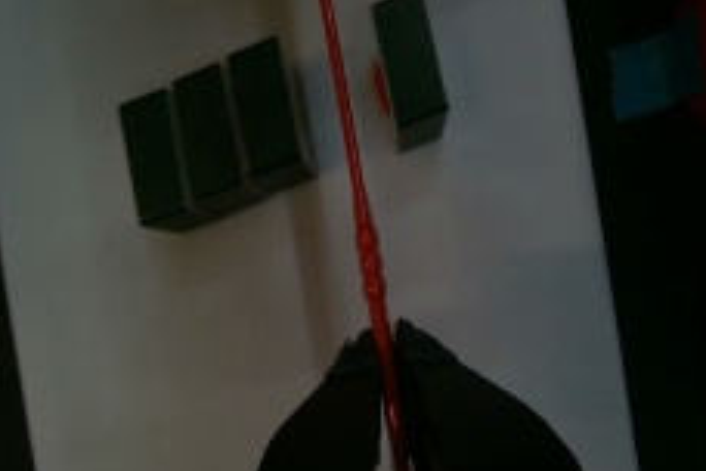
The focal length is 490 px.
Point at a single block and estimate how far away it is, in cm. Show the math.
Pixel: (410, 66)
Endpoints: (386, 72), (438, 62)
Apparent size = √((438 − 386)² + (72 − 62)²) = 53 px
True size ≈ 1.8 cm
Depth = focal length × true size / apparent size = 490 × 1.8 / 53 = 16.6 cm
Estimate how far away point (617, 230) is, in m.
0.196
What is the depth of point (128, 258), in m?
0.206
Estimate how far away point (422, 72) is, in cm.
16.9
